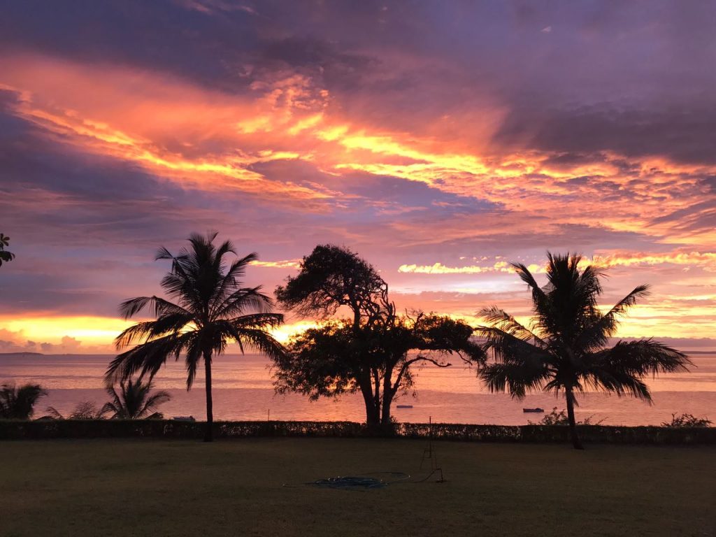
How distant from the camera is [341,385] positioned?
29.9 m

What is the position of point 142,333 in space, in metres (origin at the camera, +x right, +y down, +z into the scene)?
(-9.11, 2.73, 24.84)

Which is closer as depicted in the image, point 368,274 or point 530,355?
point 530,355

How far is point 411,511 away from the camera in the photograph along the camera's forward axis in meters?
11.2

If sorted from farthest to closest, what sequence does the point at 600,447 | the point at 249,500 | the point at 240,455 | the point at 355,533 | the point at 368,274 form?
the point at 368,274, the point at 600,447, the point at 240,455, the point at 249,500, the point at 355,533

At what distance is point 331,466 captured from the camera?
17.6 metres

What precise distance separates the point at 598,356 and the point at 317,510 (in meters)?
16.2

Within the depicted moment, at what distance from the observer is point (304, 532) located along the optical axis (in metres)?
9.63

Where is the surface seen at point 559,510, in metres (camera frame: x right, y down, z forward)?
(3.93, 4.72, 11.49)

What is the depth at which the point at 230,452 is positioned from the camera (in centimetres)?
2111

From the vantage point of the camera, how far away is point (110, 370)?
79.2ft

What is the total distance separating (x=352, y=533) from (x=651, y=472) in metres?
12.1

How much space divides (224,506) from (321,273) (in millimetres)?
19782

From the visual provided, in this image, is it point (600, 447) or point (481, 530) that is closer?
point (481, 530)

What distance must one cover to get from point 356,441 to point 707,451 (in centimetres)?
1383

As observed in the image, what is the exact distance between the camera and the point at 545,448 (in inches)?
924

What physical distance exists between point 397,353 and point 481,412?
53.6 metres

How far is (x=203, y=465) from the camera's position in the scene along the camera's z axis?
58.6ft

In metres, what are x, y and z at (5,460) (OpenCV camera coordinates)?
(-11.14, 6.07, 18.61)

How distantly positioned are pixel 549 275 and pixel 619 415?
2057 inches

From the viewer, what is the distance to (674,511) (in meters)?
11.7

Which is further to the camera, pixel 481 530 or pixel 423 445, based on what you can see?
pixel 423 445

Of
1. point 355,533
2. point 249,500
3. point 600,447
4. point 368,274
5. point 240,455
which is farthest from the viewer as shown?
point 368,274
